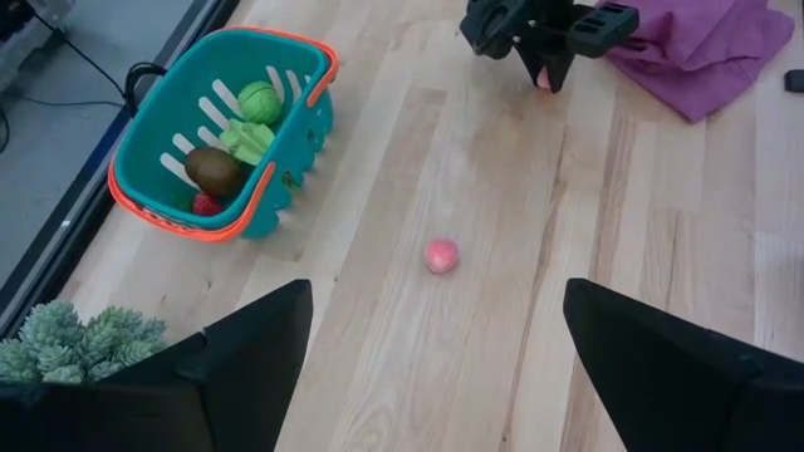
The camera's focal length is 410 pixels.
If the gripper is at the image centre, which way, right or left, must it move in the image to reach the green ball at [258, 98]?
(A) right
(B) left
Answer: (B)
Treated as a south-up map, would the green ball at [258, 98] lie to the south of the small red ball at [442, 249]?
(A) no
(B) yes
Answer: (B)
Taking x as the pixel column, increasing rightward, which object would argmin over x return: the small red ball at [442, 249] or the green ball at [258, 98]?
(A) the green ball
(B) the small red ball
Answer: (A)
